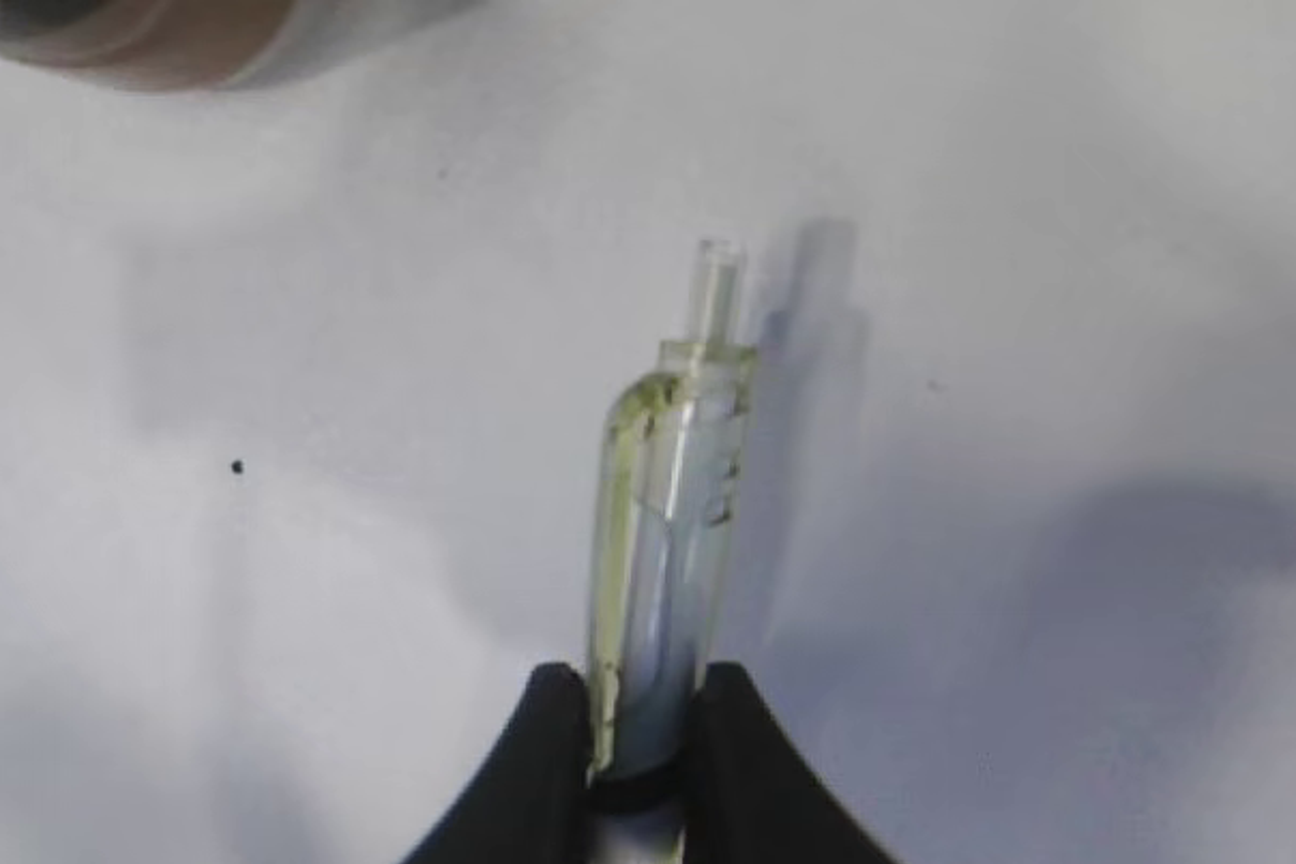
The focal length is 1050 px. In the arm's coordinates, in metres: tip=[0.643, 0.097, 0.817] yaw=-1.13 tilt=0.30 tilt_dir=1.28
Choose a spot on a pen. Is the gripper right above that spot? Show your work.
Pen: at (661, 537)
Where the gripper would land: (661, 629)
Gap right in the image: about 0.001 m
Gap up in the image: about 0.017 m
Image right, in the arm's axes = (cos(yaw), sin(yaw)) = (cos(-1.13), sin(-1.13)) = (0.427, -0.904)
Image up, in the arm's axes = (-sin(yaw), cos(yaw)) = (0.904, 0.427)
Move = gap right * image right + gap up * image up = 0.001 * (0.427, -0.904) + 0.017 * (0.904, 0.427) = (0.016, 0.006) m
Goal = tip + move = (0.643, 0.097) + (0.016, 0.006) = (0.659, 0.103) m
Length of the move = sqrt(0.016^2 + 0.006^2) = 0.017 m
Lined up (within 0.02 m)? 0.017 < 0.02, so yes
